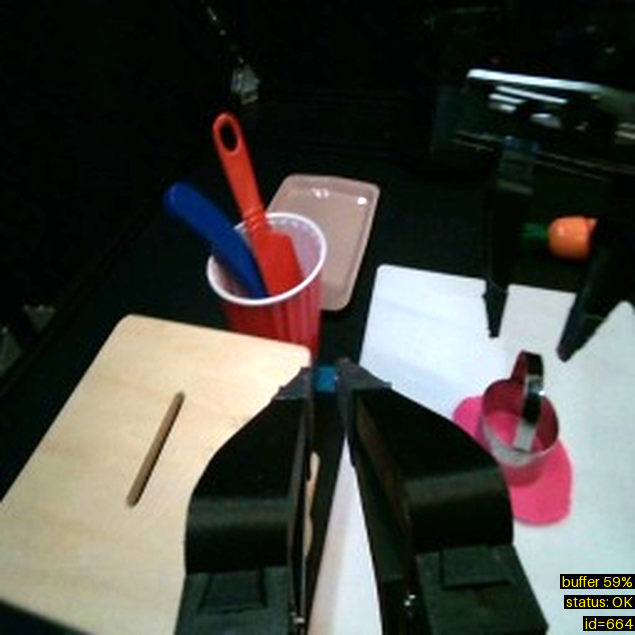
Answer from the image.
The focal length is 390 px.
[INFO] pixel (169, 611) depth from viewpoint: 17 cm
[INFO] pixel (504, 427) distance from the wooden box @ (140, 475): 26 cm
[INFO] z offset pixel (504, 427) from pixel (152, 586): 13 cm
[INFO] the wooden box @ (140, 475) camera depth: 21 cm
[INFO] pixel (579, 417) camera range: 33 cm
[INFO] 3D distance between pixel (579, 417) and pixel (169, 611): 33 cm
